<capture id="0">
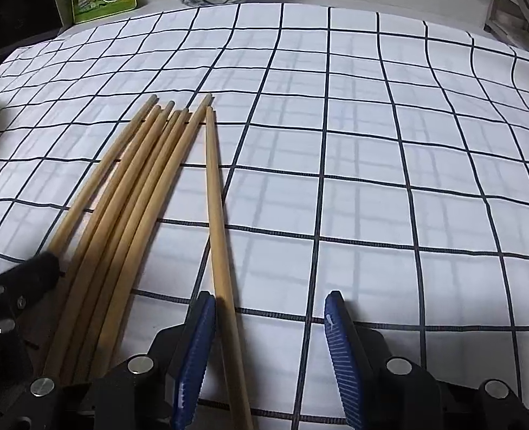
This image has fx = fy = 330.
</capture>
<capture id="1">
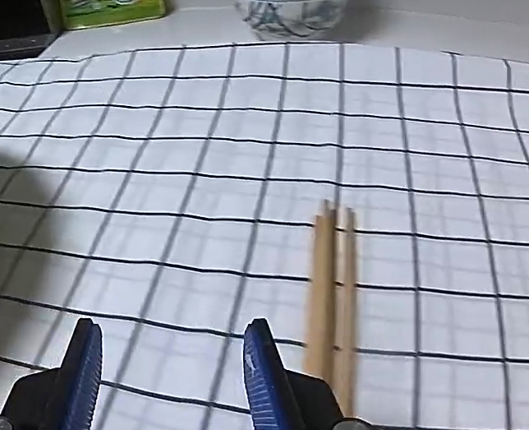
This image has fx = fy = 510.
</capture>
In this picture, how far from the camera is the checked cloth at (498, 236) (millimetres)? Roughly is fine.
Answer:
In camera coordinates, the checked cloth at (498, 236) has a depth of 281mm.
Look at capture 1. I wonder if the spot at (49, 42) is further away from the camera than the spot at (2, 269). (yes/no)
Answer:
yes
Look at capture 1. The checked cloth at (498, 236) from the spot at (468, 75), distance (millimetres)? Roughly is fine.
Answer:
Taking depth into account, the checked cloth at (498, 236) and the spot at (468, 75) are 156mm apart.
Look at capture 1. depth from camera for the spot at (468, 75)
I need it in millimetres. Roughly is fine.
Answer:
In camera coordinates, the spot at (468, 75) has a depth of 374mm.
